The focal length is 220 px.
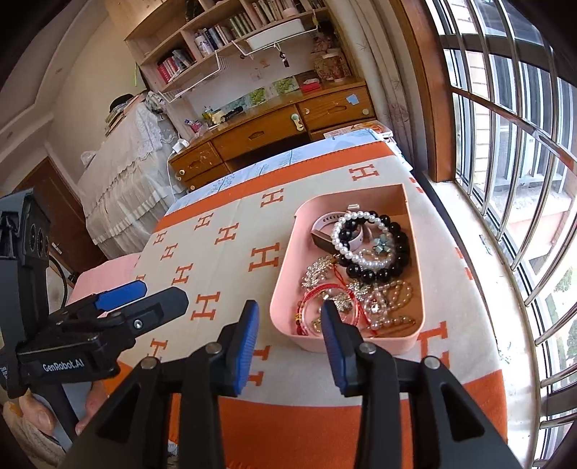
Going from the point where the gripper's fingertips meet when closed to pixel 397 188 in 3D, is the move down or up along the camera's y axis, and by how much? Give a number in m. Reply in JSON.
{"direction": "up", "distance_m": 0.107}

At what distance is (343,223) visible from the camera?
235mm

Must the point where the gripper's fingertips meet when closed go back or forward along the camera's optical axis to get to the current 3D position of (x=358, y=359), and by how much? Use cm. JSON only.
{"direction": "back", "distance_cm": 5.8}

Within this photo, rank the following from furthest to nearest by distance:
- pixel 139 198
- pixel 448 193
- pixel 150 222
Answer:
1. pixel 150 222
2. pixel 139 198
3. pixel 448 193

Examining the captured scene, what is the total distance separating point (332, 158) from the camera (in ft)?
1.408

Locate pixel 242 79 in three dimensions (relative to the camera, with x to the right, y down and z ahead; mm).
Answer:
(-326, -1175, 1177)

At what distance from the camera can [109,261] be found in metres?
1.027

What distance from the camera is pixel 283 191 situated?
412 millimetres

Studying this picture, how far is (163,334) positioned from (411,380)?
0.339 metres

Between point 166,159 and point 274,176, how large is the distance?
118.9 centimetres

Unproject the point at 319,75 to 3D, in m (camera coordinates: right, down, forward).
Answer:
(0.184, -1.060, 1.037)

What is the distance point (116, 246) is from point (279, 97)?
1.965 metres

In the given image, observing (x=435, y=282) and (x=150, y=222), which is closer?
(x=435, y=282)

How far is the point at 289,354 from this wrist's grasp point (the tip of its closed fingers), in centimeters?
9.8

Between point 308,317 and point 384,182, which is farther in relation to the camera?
point 384,182

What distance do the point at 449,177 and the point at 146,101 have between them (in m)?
1.774

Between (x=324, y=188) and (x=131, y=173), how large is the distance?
1478 millimetres

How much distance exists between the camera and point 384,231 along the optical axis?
23.5cm

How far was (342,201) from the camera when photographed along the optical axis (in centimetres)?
26.5

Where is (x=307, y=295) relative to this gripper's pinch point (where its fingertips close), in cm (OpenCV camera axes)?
(1.7, 1.0, 8.4)

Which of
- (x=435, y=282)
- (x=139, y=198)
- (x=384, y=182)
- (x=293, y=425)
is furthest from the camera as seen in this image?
(x=139, y=198)

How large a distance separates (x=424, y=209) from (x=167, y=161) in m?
1.387

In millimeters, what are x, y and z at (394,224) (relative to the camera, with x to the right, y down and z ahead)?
(121, -27, 232)

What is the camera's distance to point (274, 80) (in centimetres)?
118.0

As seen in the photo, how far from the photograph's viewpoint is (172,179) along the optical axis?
1253mm

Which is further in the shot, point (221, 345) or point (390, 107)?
point (390, 107)

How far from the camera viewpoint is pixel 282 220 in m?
0.351
